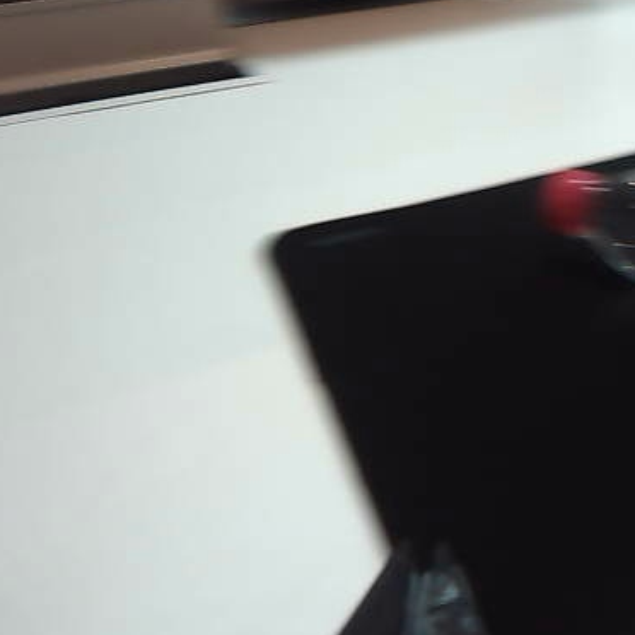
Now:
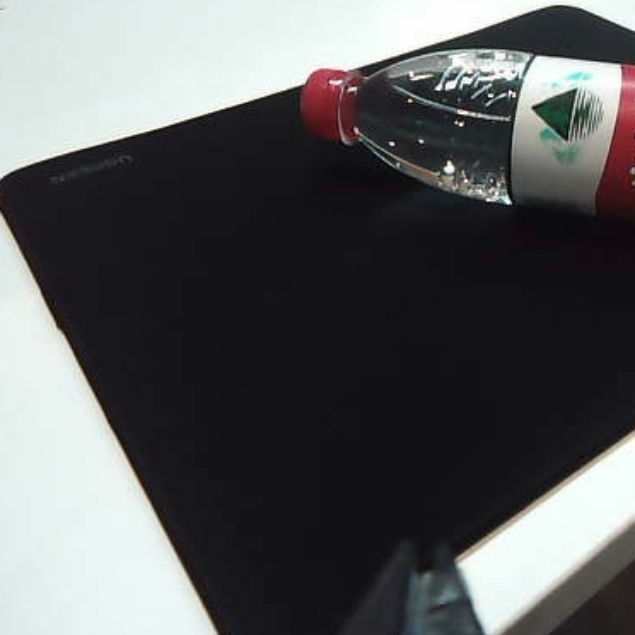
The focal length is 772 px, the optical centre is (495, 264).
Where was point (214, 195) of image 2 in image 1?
[453, 272]
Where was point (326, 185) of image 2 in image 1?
[553, 274]
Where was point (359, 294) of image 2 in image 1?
[585, 383]
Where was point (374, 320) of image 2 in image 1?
[600, 411]
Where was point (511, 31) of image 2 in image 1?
out of view
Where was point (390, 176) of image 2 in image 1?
[613, 274]
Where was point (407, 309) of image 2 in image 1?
[630, 405]
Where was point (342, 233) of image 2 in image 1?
[568, 321]
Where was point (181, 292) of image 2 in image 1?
[426, 359]
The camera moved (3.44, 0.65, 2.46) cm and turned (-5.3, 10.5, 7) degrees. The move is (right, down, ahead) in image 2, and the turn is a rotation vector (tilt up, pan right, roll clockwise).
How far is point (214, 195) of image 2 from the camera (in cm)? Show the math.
Same point in image 1: (453, 272)
Lens distortion: small
Without the rotation = (453, 272) rotated by (5.3, -10.5, -7) degrees = (305, 214)
Shift in x = 305 - 214 = 91 px
Pixels from centre = 305 - 495 = -190 px
Depth = (focal length × move right - pixels from centre × move ahead) / shift = (772 × 3.44 - (-190) × 2.46) / 91 = (2655.68 - (-467.4)) / 91 = 3123.08 / 91 = 34.3 cm
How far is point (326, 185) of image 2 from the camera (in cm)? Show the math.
Same point in image 1: (553, 274)
Lens distortion: small
Without the rotation = (553, 274) rotated by (5.3, -10.5, -7) degrees = (408, 204)
Shift in x = 408 - 326 = 82 px
Pixels from centre = 408 - 495 = -87 px
Depth = (focal length × move right - pixels from centre × move ahead) / shift = (772 × 3.44 - (-87) × 2.46) / 82 = (2655.68 - (-214.02)) / 82 = 2869.7 / 82 = 35.0 cm
